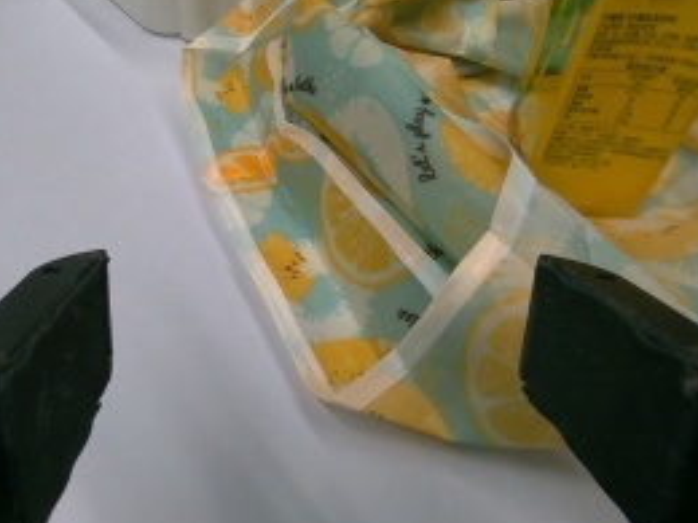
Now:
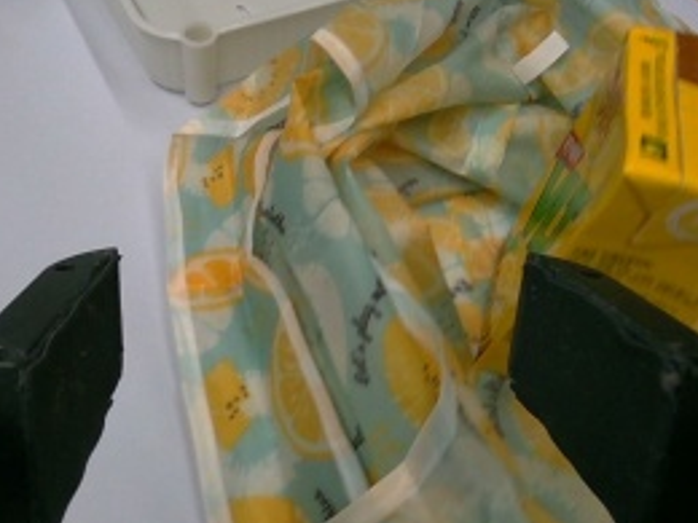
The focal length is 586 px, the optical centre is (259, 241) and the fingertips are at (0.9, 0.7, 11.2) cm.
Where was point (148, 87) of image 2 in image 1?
[143, 36]
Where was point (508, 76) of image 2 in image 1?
out of view
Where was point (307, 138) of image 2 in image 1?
[323, 1]
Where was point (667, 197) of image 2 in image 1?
out of view
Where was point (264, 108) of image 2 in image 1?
[265, 18]
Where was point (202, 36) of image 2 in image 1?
out of view
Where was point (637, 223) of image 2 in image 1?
out of view
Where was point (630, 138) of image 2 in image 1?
out of view
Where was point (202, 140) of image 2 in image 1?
[209, 58]
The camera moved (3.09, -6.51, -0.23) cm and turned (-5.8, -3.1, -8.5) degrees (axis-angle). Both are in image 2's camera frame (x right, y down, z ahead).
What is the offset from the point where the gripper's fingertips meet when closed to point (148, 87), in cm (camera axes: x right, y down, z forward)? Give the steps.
Match in image 1: (143, 36)
Lens distortion: small
With the camera's turn undone = (143, 36) rotated by (5.8, 3.1, 8.5) degrees = (208, -44)
Disparity in y = -44 - 87 = -131 px
Pixels from centre = -44 - 241 = -285 px
Depth = (focal length × move down - pixels from centre × move ahead) / disparity = (586 × (-6.51) - (-285) × (-0.23)) / (-131) = (-3814.86 - 65.55) / (-131) = -3880.41 / (-131) = 29.6 cm
Right of the camera = (x - centre x) × depth / focal length = (148 - 259) × 29.6 / 586 = -5.6 cm
Down from the camera = (y - centre y) × depth / focal length = (87 - 241) × 29.6 / 586 = -7.8 cm
From the fingertips = (right, down, depth) - fingertips = (-5.6, -7.8, 29.6) - (0.9, 0.7, 11.2) = (-6.5, -8.5, 18.4) cm
If I closed now, would that point be between the fingertips? no
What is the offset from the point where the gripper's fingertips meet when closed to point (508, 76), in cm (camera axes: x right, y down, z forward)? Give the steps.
Match in image 1: out of view, so can't triangulate
Depth by eye ≈ 26.1 cm
Right of the camera = (x - centre x) × depth / focal length = (508 - 259) × 26.1 / 586 = 11.1 cm
Down from the camera = (y - centre y) × depth / focal length = (76 - 241) × 26.1 / 586 = -7.3 cm
From the fingertips = (right, down, depth) - fingertips = (11.1, -7.3, 26.1) - (0.9, 0.7, 11.2) = (10.2, -8.0, 14.9) cm
If I closed now, would that point be between the fingertips? no
